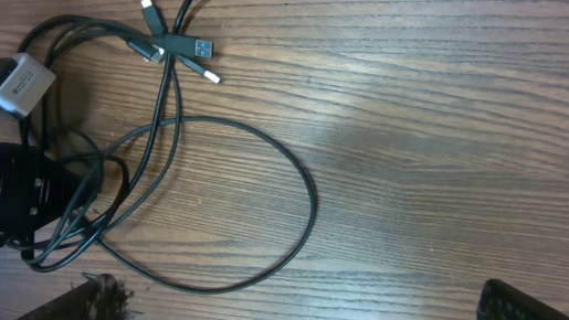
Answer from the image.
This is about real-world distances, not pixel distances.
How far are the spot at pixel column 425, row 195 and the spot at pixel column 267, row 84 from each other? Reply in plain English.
roughly 14.9 cm
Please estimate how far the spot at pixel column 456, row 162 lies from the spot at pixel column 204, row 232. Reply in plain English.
21.7 cm
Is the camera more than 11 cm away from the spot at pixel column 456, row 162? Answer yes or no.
Yes.
